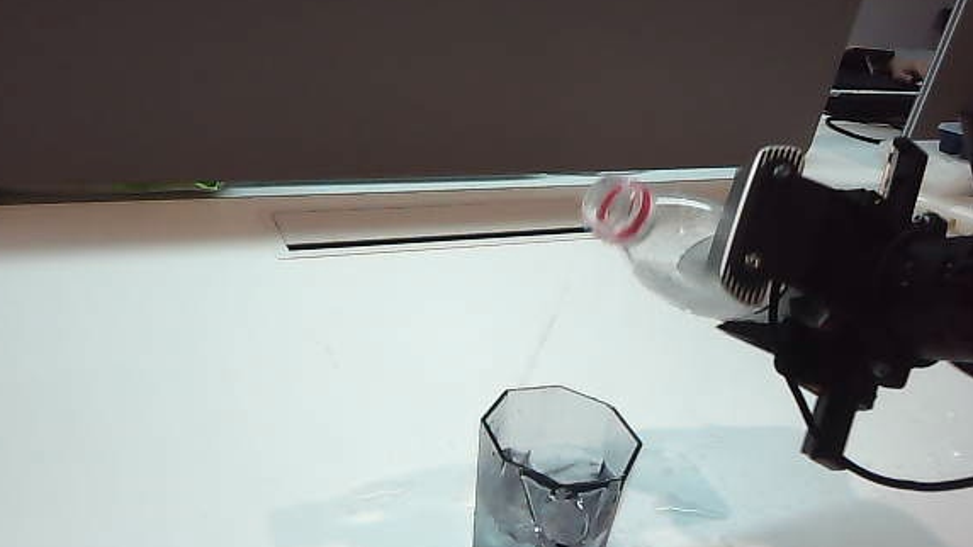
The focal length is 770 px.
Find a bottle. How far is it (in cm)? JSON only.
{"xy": [663, 231], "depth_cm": 38.4}
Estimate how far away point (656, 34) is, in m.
0.901
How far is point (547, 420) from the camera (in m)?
0.410
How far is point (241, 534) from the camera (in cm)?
44.1
